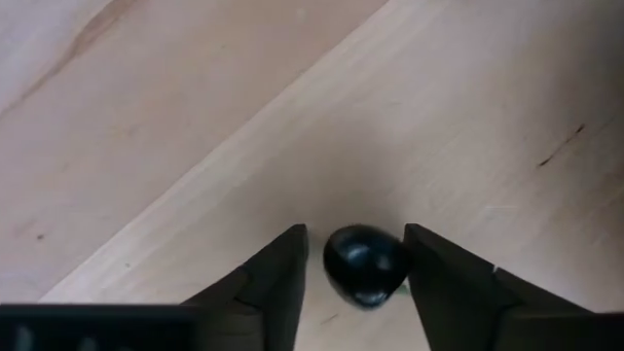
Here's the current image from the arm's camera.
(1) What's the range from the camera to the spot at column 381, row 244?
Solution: ~0.091 metres
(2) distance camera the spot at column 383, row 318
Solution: ~0.111 metres
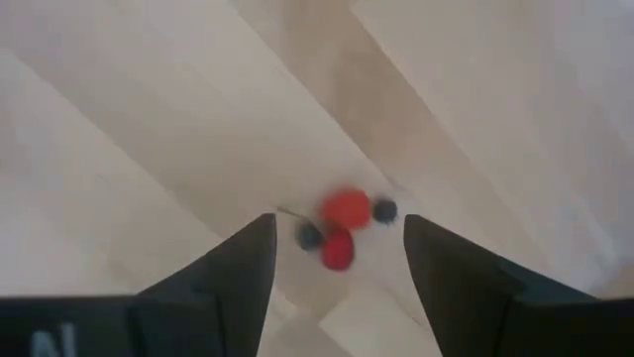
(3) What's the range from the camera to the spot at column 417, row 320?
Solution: ~0.213 metres
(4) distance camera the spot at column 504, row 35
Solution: ~0.199 metres
